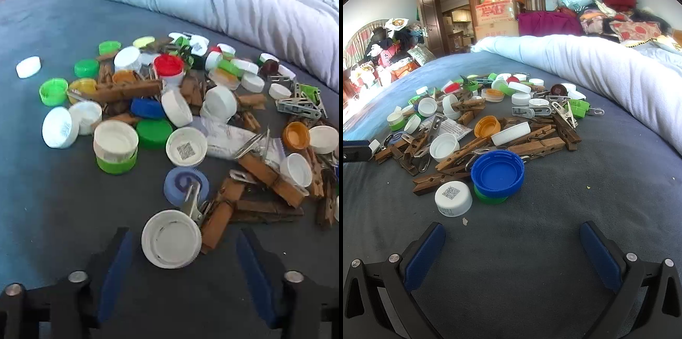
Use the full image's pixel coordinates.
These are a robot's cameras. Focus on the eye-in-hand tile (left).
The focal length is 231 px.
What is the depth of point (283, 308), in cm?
6.1
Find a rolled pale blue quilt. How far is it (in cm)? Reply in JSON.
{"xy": [260, 10], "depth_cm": 31.3}
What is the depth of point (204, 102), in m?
0.19
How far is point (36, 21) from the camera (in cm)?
32.6
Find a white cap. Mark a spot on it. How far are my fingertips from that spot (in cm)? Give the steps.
Where the fingertips would meet: at (183, 230), depth ≈ 13.1 cm
White cap: at (171, 238), depth ≈ 11.9 cm
Forward = object depth − fingertip depth = 11.9 − 13.1 = -1.2 cm
Right of the fingertips ≈ -0.6 cm
Down from the fingertips ≈ 0.2 cm
Total distance = √(forward² + right² + down²) = √((-1.2)² + (-0.6)² + 0.2²) = 1.4 cm
